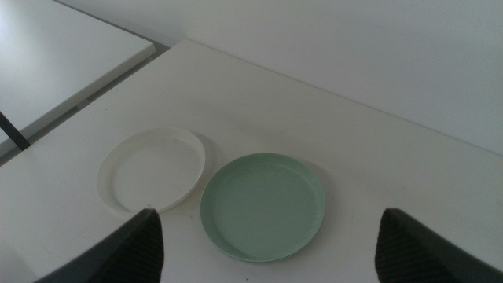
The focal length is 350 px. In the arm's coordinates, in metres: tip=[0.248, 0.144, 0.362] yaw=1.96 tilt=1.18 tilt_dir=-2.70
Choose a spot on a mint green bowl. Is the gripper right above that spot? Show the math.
Mint green bowl: pixel (262, 200)
Spot straight below the gripper: below the image
Offset right in the image ≈ -0.029 m
Offset up in the image ≈ 0.279 m
Image right, in the arm's axes = (cos(yaw), sin(yaw)) = (cos(1.96), sin(1.96)) = (-0.379, 0.925)
Image up, in the arm's axes = (-sin(yaw), cos(yaw)) = (-0.925, -0.379)
Move = offset right · image right + offset up · image up = -0.029 · (-0.379, 0.925) + 0.279 · (-0.925, -0.379) = (-0.247, -0.133) m
New position = tip + move = (0.248, 0.144) + (-0.247, -0.133) = (0.001, 0.011) m
Distance to move = √((-0.247)² + (-0.133)²) = 0.281 m
Lined up (within 0.02 m)? 0.281 ≥ 0.02, so no
